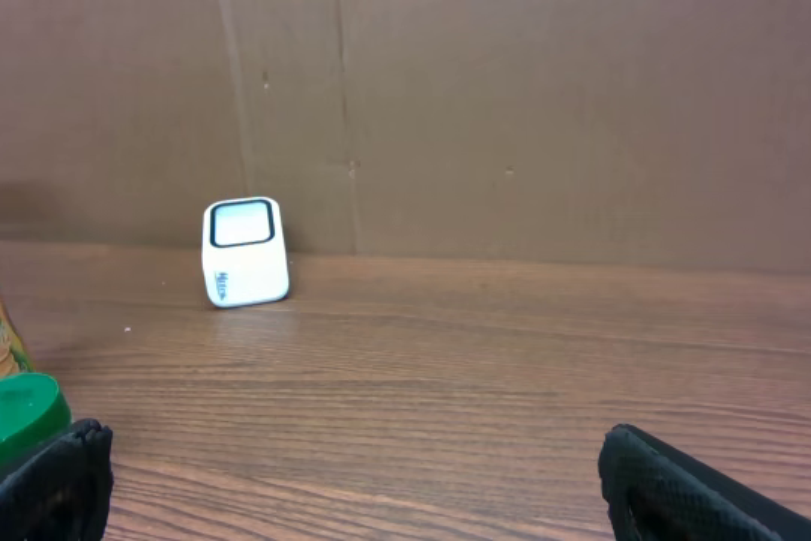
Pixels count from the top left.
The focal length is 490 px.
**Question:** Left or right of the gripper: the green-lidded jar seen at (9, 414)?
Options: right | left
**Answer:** left

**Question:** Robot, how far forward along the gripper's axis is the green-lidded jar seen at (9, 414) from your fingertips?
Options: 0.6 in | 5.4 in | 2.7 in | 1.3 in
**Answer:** 5.4 in

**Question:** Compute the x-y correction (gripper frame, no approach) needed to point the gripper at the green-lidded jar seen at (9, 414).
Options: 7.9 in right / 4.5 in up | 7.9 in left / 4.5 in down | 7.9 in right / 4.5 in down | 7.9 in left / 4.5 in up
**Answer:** 7.9 in left / 4.5 in down

